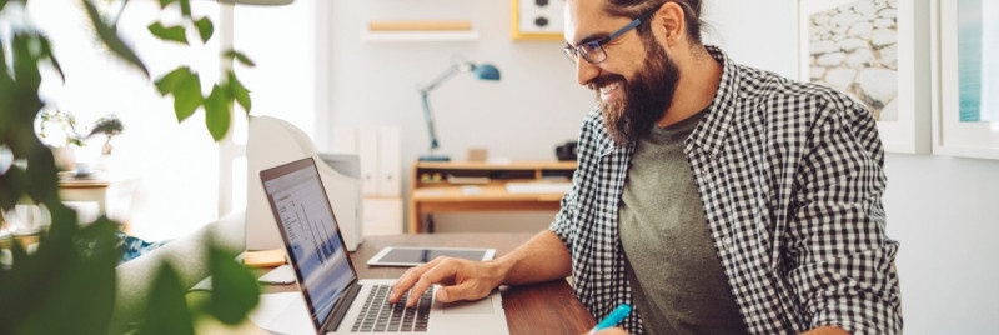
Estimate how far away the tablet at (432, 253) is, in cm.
133.1
